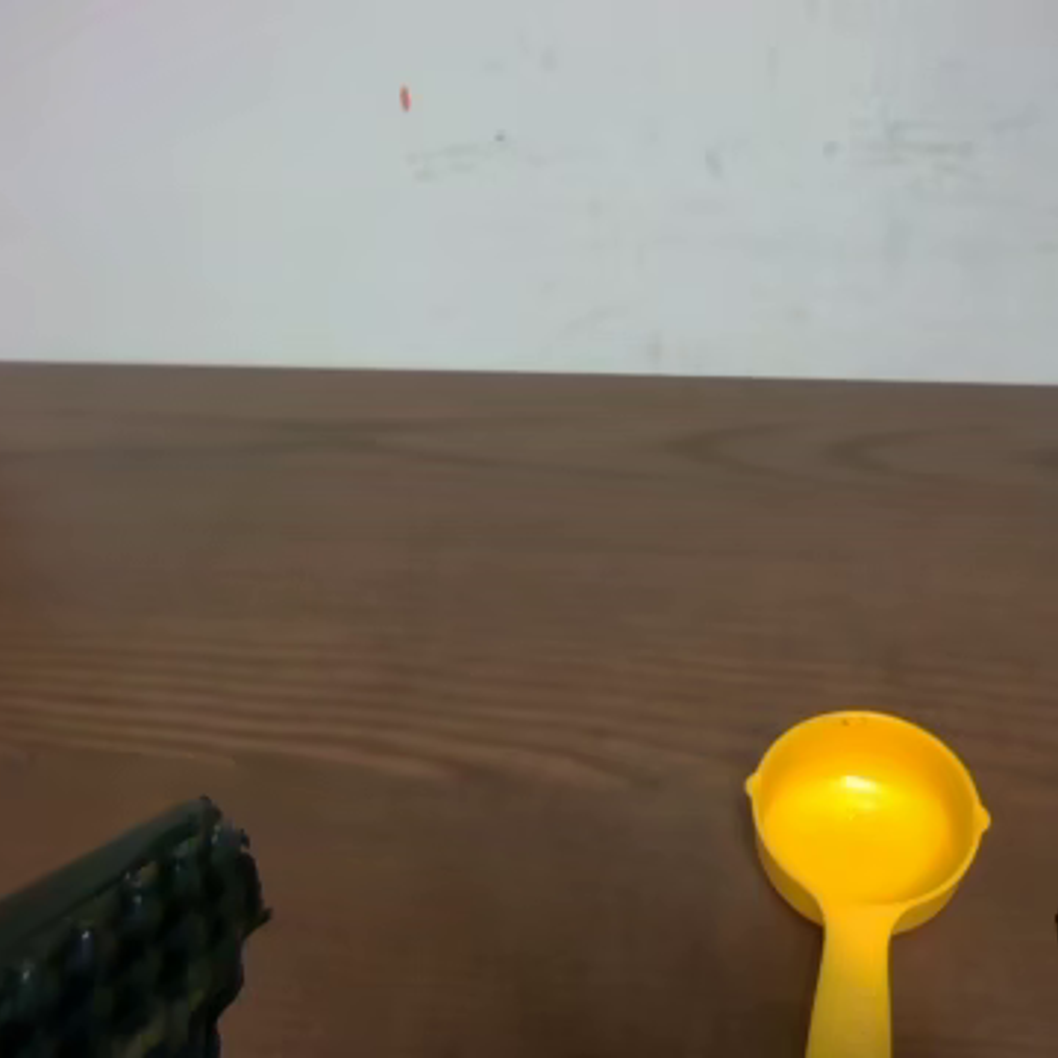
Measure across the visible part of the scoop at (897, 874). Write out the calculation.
Real span ≈ 5.2 cm
Endpoints: (789, 900), (972, 858)
Apparent span = √((972 - 789)² + (900 - 858)²) = 188 px
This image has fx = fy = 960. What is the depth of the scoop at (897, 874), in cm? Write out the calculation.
Depth = focal length × real span / apparent span = 960 × 5.2 / 188 = 26.6 cm
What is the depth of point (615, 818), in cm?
30.9
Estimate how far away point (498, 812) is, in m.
0.31
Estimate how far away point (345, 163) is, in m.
0.56
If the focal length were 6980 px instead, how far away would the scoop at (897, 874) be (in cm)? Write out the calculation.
Depth = focal length × real span / apparent span = 6980 × 5.2 / 188 = 193.1 cm
